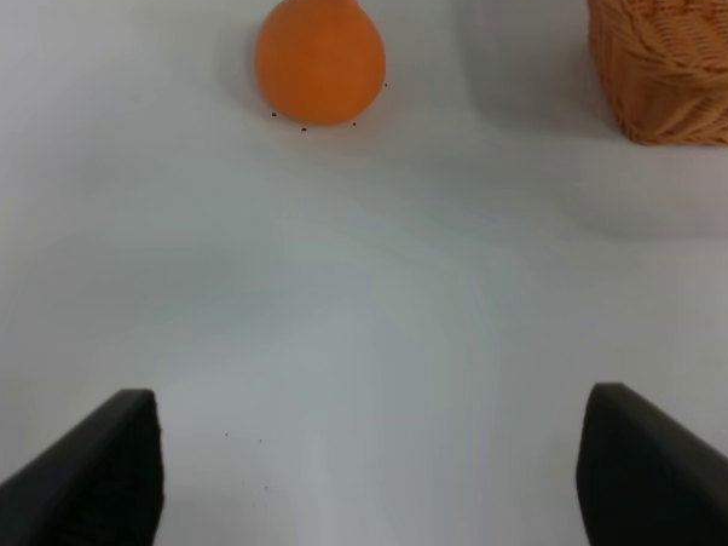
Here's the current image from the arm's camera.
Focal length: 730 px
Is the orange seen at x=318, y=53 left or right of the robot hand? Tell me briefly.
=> Left, I think.
